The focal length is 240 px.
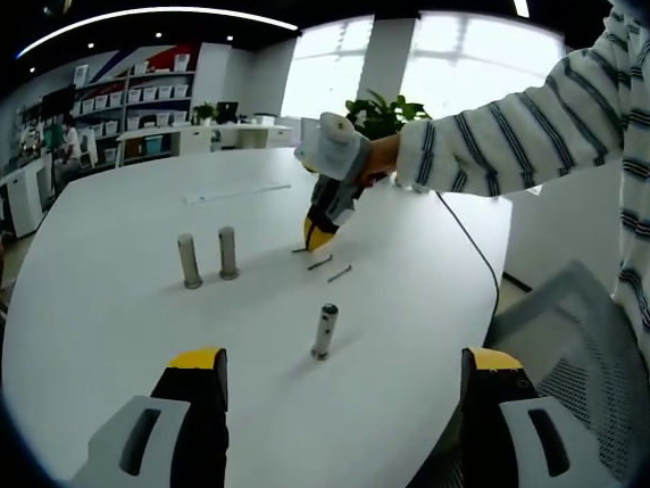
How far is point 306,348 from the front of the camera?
0.726 feet

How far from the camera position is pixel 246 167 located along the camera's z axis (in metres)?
0.78

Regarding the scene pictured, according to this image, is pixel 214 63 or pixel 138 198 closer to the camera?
pixel 138 198

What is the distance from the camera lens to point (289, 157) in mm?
1045

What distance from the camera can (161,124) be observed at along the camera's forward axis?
3.49 metres

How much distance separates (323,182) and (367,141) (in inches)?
3.67

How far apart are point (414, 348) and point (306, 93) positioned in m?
4.11

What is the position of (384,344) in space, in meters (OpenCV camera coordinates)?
(0.063, 0.107, 0.237)

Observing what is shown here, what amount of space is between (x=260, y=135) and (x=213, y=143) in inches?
54.73

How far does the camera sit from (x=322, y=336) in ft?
0.65

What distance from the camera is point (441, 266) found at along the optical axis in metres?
0.40

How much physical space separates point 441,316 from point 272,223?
32.7 centimetres

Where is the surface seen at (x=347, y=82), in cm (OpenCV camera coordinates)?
(27.5, -225.9, 282.0)

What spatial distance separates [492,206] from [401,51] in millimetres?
2310

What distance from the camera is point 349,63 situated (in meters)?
2.69

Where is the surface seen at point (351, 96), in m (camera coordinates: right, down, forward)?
(0.336, -2.021, 2.840)

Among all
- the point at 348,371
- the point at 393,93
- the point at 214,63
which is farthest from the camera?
the point at 214,63

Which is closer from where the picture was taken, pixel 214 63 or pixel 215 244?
pixel 215 244

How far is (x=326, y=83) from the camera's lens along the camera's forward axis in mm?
3070

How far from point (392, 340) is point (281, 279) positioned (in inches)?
6.21

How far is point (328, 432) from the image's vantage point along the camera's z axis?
0.484 feet

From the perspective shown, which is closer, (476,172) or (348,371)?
(348,371)

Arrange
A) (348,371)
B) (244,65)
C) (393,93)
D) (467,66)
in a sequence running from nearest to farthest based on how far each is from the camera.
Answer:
(348,371), (467,66), (393,93), (244,65)
